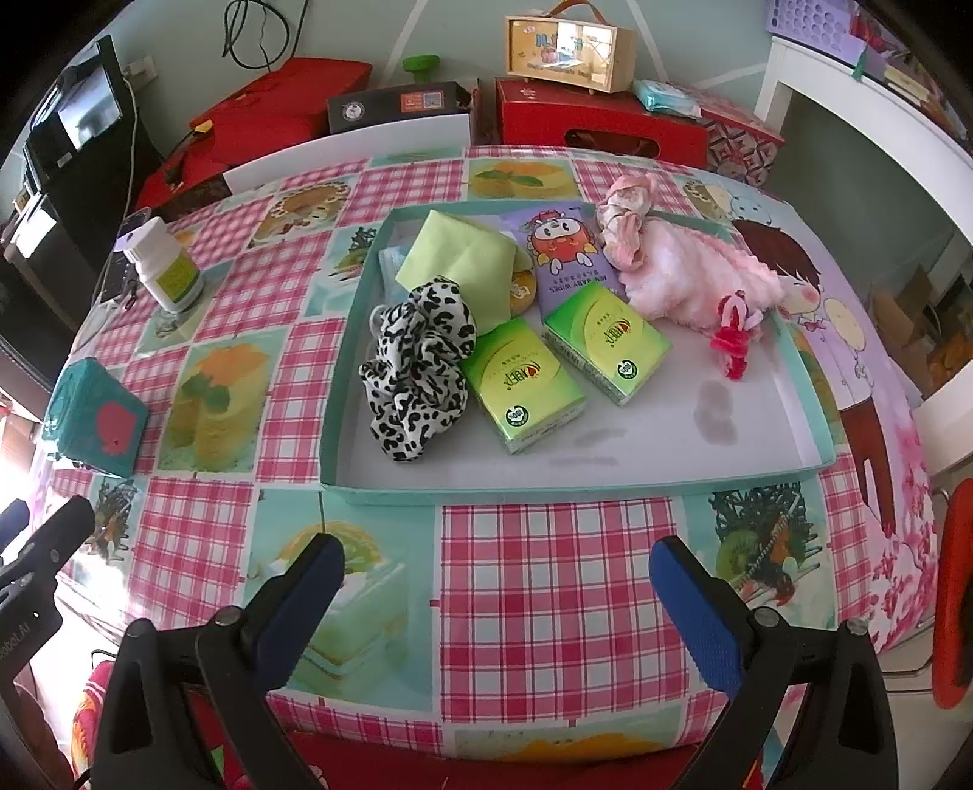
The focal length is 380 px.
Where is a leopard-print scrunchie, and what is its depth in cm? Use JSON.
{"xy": [420, 371], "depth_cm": 18.0}
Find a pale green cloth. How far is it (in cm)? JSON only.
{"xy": [457, 256], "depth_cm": 20.3}
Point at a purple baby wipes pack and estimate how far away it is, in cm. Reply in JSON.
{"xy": [560, 250], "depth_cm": 23.2}
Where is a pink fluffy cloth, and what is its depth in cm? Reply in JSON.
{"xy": [694, 274], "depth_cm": 20.6}
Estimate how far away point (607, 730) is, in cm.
13.3
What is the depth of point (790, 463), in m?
0.189
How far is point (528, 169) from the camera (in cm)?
34.0
